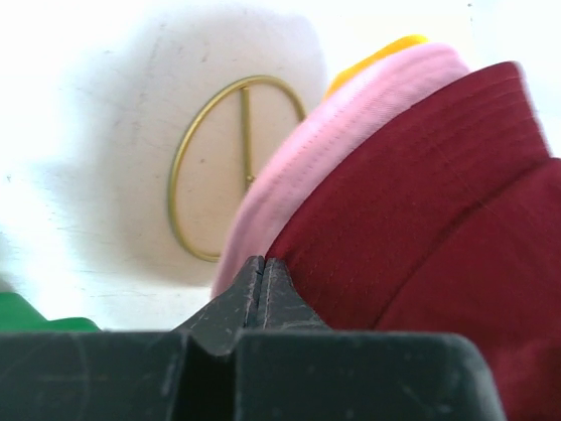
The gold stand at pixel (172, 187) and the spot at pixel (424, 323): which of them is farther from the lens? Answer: The gold stand at pixel (172, 187)
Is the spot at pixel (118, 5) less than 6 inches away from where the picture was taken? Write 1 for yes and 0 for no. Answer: 0
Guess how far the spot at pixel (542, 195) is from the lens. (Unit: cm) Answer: Approx. 17.0 centimeters
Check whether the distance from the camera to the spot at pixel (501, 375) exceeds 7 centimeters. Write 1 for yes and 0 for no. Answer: 1
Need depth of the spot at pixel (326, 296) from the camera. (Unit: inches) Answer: Approx. 5.8 inches
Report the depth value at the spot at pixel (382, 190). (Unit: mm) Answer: Approx. 152 millimeters
